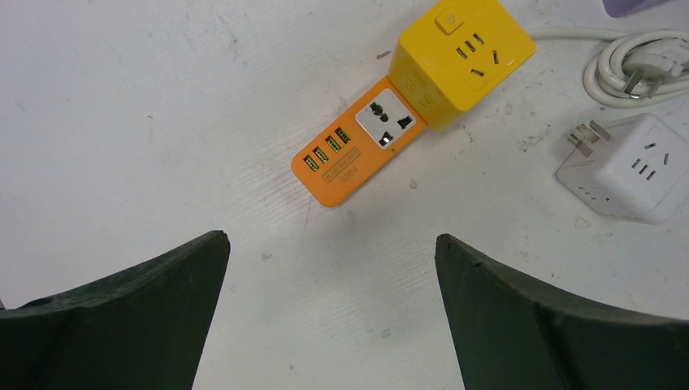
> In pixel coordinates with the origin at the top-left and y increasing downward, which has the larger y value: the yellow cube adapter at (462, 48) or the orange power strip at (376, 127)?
The orange power strip.
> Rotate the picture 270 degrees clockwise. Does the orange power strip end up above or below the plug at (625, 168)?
Below.
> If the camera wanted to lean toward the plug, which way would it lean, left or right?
Right.
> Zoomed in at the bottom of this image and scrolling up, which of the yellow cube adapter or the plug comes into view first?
The plug.
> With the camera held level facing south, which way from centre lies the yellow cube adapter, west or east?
West.
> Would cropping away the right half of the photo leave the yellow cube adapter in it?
No.
